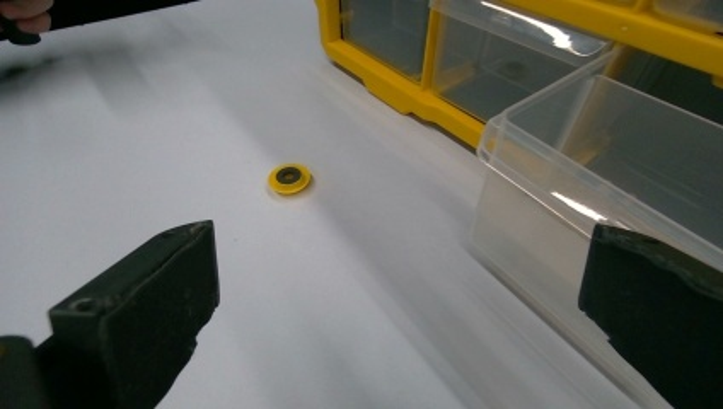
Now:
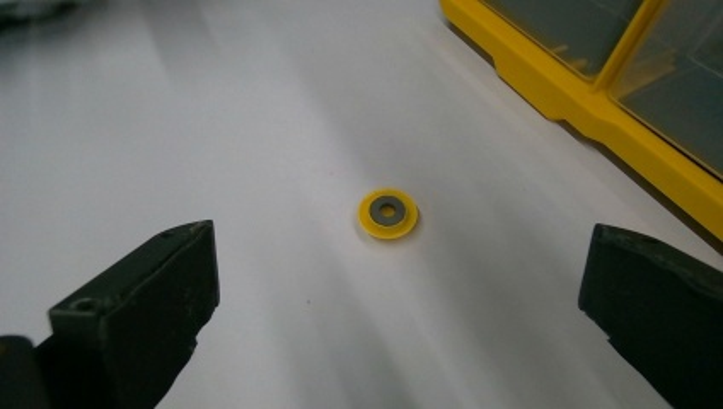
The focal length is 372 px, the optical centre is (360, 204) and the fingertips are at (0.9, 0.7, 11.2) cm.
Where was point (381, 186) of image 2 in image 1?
[283, 162]
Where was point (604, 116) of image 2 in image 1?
[431, 104]
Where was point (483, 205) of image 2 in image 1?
[360, 168]
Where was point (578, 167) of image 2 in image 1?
[423, 140]
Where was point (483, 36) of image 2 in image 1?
[354, 66]
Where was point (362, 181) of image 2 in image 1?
[270, 163]
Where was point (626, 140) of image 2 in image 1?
[446, 117]
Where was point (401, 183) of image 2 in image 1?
[298, 160]
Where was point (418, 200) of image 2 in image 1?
[311, 167]
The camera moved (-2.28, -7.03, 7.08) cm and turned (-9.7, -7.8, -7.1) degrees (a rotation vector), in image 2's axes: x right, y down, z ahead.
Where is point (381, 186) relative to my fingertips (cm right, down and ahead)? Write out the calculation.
In image 1: (283, 162)
Lens distortion: small
Corrected for the turn = (283, 162) rotated by (9.7, 7.8, 7.1) degrees = (343, 91)
Disparity in y = 91 - 186 = -95 px
Pixels from centre = 91 - 204 = -113 px
Depth = (focal length · move down - pixels from centre · move ahead) / disparity = (372 · (-7.03) - (-113) · 7.08) / (-95) = (-2615.16 - (-800.04)) / (-95) = -1815.12 / (-95) = 19.1 cm
Right of the camera = (x - centre x) · depth / focal length = (381 - 360) · 19.1 / 372 = 1.1 cm
Down from the camera = (y - centre y) · depth / focal length = (186 - 204) · 19.1 / 372 = -0.9 cm
Offset = (right, down, depth) - fingertips = (1.1, -0.9, 19.1) - (0.9, 0.7, 11.2) = (0.2, -1.6, 7.9) cm
Between the fingers? no
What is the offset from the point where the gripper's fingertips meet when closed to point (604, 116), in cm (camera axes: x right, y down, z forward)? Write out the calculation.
In image 1: (431, 104)
Lens distortion: small
Corrected for the turn = (431, 104) rotated by (9.7, 7.8, 7.1) degrees = (509, 41)
Disparity in x = 509 - 604 = -95 px
Pixels from centre = 509 - 360 = 149 px
Depth = (focal length · move right - pixels from centre · move ahead) / disparity = (372 · (-2.28) - 149 · 7.08) / (-95) = (-848.16 - 1054.92) / (-95) = -1903.08 / (-95) = 20.0 cm
Right of the camera = (x - centre x) · depth / focal length = (604 - 360) · 20.0 / 372 = 13.1 cm
Down from the camera = (y - centre y) · depth / focal length = (116 - 204) · 20.0 / 372 = -4.7 cm
Offset = (right, down, depth) - fingertips = (13.1, -4.7, 20.0) - (0.9, 0.7, 11.2) = (12.2, -5.4, 8.8) cm
Between the fingers? no
